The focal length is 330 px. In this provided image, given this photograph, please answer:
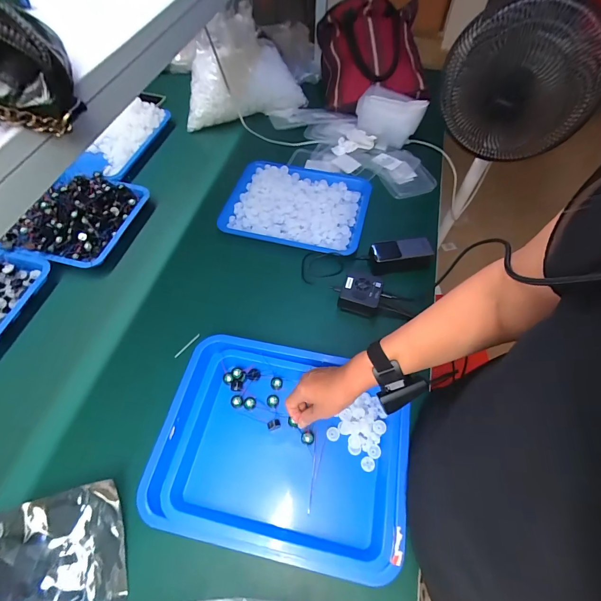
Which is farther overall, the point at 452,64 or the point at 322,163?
the point at 322,163

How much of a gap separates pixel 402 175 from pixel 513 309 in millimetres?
595

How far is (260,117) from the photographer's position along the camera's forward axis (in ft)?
2.959

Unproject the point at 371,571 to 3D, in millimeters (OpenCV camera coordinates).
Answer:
(92, 352, 423)

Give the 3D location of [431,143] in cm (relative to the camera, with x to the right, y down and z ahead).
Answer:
(35.6, -42.8, 88.8)

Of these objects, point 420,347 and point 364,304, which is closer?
point 420,347

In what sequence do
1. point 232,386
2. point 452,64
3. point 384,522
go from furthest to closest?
1. point 452,64
2. point 232,386
3. point 384,522

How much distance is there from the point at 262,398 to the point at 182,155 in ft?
2.271

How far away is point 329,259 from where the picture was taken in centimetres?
71.4

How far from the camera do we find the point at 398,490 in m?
0.480

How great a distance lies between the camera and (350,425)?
0.528 m

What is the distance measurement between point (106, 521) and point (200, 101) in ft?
3.044

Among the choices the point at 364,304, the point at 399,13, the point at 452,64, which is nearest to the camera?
the point at 364,304

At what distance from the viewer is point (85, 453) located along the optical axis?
2.029 feet

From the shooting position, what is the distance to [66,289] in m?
0.707

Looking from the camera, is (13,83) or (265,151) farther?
(265,151)

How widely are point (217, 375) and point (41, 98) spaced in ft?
1.426

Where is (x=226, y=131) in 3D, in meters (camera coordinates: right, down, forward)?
(-0.207, -0.475, 0.918)

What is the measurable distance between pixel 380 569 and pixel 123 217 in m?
0.819

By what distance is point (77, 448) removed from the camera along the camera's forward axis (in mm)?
616

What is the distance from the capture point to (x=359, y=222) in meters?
0.771

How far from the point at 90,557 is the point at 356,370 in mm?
453

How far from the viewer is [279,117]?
91.9cm
